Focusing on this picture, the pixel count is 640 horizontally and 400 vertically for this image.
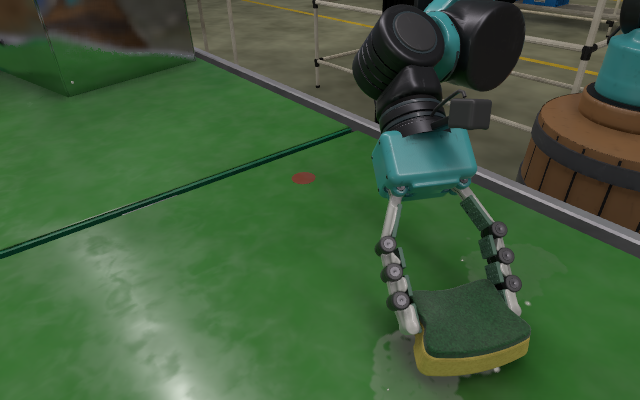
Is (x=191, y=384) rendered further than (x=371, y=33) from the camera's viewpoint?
No

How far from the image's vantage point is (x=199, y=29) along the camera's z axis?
17.203ft

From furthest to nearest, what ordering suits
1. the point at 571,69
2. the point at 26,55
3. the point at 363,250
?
the point at 571,69 > the point at 26,55 > the point at 363,250

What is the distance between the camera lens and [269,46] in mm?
4433

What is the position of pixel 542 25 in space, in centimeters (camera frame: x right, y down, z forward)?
(253.3, -198.6, 493.0)

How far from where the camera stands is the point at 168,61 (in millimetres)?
1141

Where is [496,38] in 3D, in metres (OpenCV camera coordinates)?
(0.183, -0.167, 0.448)

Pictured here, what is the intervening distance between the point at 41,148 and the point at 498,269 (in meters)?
0.755

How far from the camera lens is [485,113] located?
33.5 centimetres

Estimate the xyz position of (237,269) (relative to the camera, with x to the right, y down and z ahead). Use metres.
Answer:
(-0.091, 0.076, 0.475)

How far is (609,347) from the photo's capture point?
1.239ft

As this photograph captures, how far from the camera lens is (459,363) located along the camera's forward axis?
338 mm

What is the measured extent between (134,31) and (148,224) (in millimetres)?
698

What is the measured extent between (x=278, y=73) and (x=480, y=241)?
11.335 feet

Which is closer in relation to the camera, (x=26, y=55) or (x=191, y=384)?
(x=191, y=384)

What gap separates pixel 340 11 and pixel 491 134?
422.7 cm

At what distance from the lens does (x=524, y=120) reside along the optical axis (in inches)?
105.14

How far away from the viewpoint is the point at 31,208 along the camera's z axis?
23.24 inches

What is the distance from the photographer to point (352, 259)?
48.4cm

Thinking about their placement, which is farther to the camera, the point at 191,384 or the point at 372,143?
the point at 372,143

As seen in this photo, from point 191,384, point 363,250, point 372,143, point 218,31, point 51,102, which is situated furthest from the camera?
point 218,31

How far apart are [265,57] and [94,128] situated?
3474mm

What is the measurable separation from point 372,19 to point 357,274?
5.586 metres
